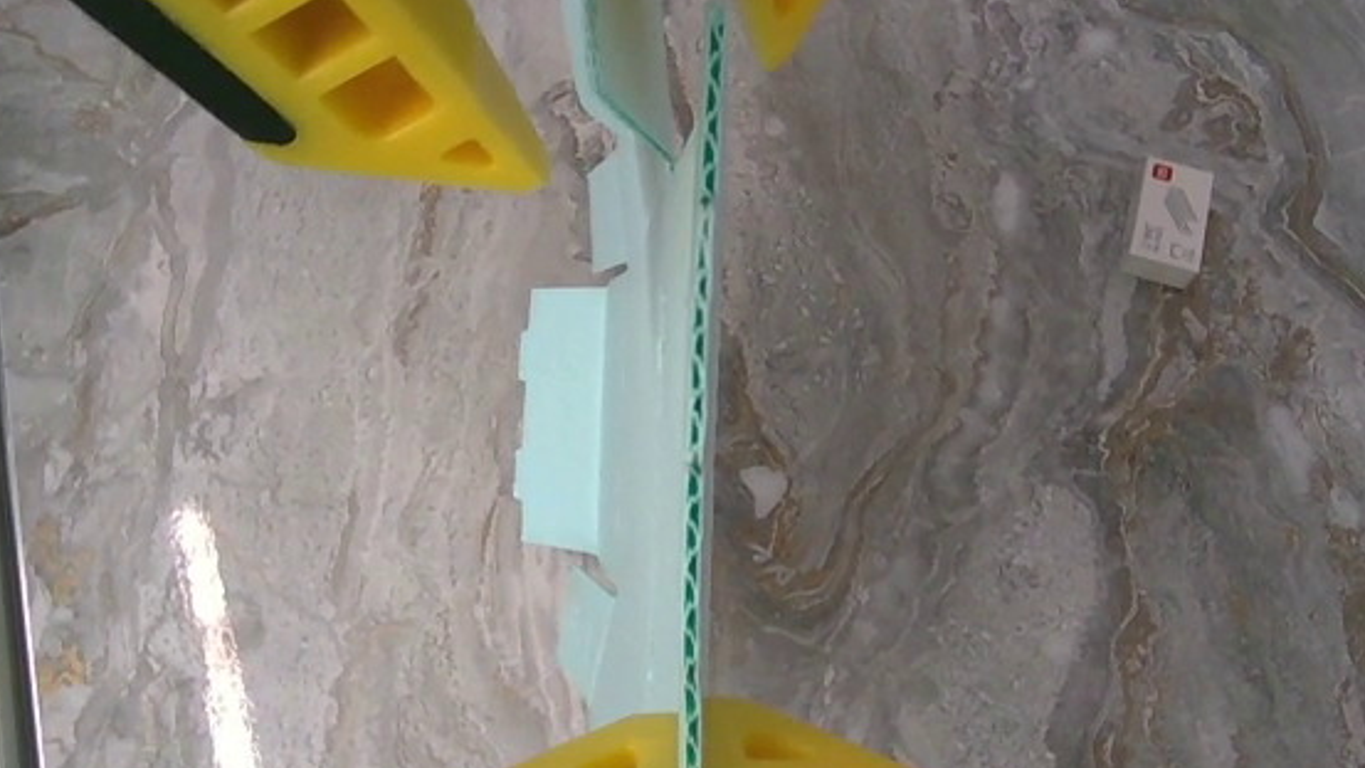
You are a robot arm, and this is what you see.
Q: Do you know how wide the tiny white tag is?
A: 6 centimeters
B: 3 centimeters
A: B
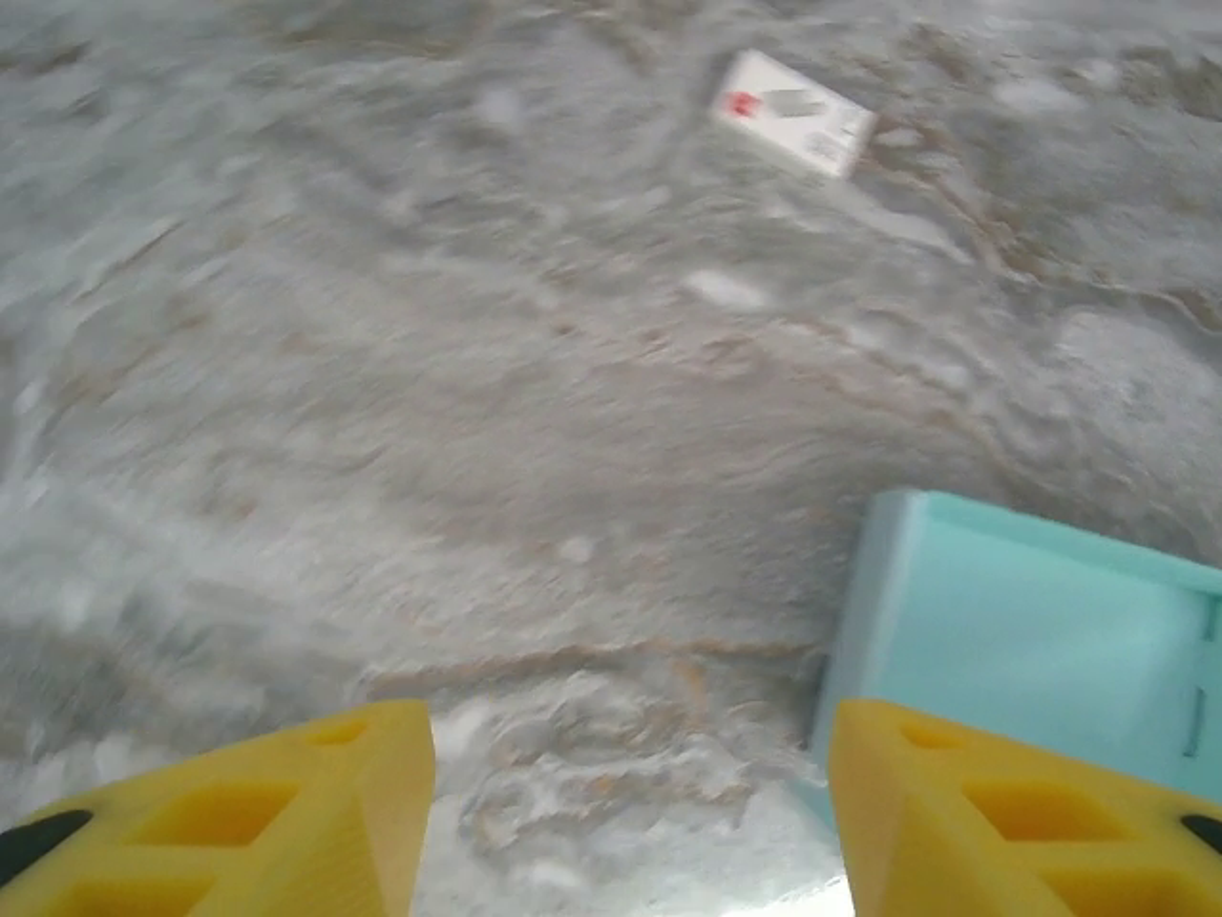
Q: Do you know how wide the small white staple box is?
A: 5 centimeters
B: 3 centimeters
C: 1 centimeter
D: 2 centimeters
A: B
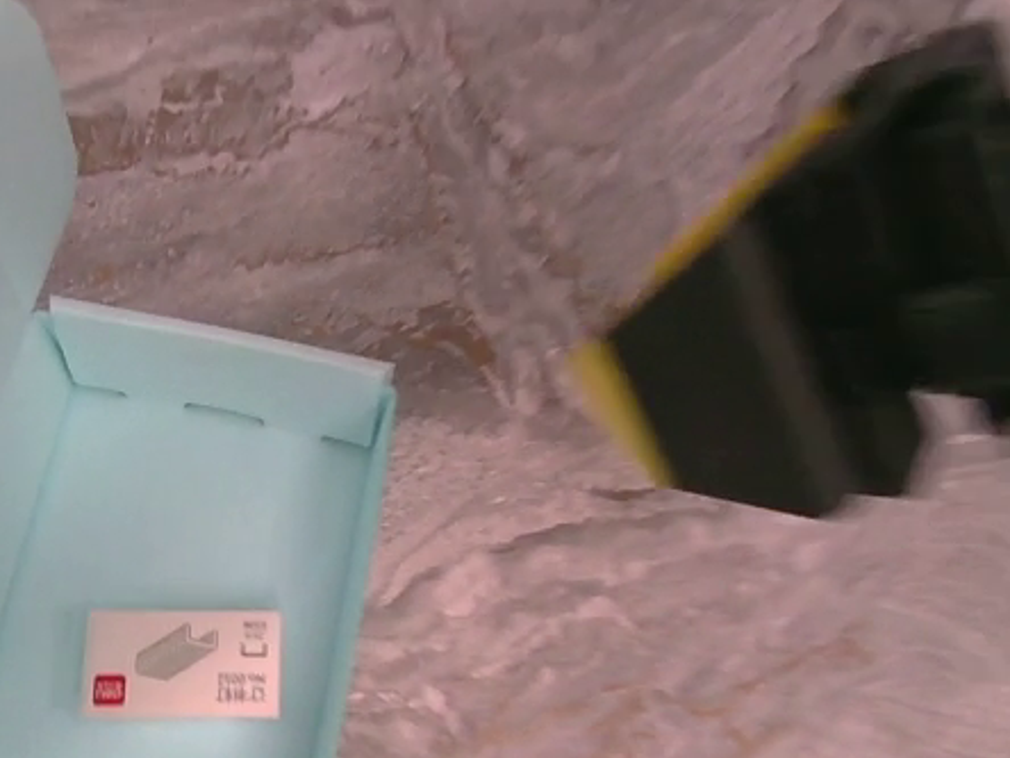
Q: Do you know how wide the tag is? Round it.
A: 3 centimeters
